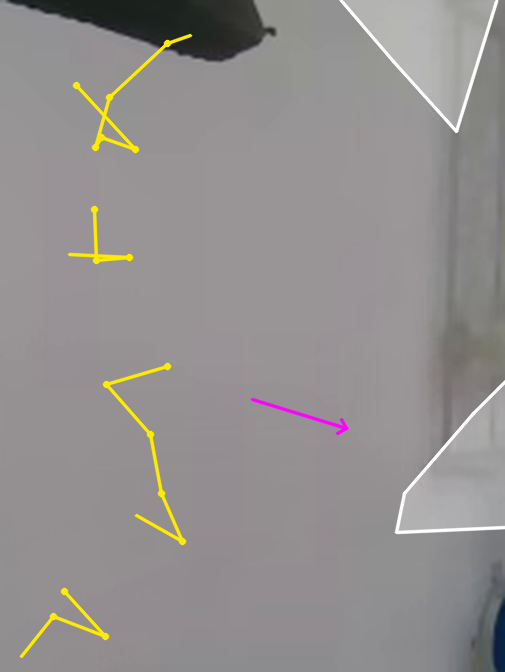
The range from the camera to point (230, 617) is 33.9 centimeters.
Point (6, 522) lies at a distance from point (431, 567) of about 25.3 centimeters.
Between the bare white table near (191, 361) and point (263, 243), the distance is 5.8 centimeters.
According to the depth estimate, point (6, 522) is 26.3 centimeters from the camera.
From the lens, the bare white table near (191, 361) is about 31.9 centimeters away.
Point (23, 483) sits 26.7 centimeters from the camera.
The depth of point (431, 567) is 45.2 centimeters.
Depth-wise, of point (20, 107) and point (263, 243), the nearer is point (20, 107).
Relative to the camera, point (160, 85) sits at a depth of 30.4 centimeters.
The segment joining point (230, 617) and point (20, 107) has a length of 19.8 centimeters.
